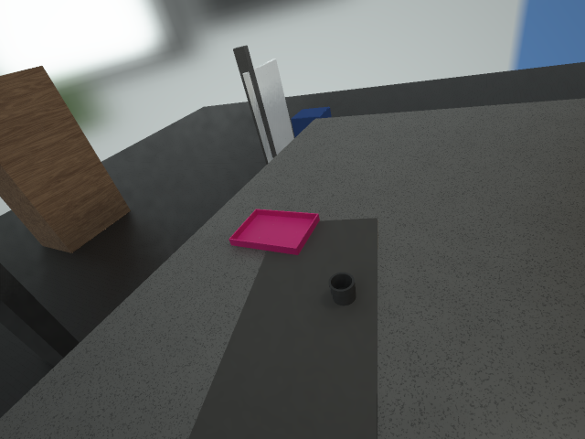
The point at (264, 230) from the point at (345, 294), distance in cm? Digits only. 26.6
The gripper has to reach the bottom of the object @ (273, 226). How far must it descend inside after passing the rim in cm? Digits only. 1.4
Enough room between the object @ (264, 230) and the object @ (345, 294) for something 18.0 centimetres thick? No.
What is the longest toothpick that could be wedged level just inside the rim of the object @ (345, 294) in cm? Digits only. 3.0
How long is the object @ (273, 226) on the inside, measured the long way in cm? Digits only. 14.9
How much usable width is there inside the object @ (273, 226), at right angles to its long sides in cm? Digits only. 10.4
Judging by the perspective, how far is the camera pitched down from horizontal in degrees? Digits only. 33
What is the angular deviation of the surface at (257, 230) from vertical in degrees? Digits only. 90
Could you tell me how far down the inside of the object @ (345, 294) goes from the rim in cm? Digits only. 2.7
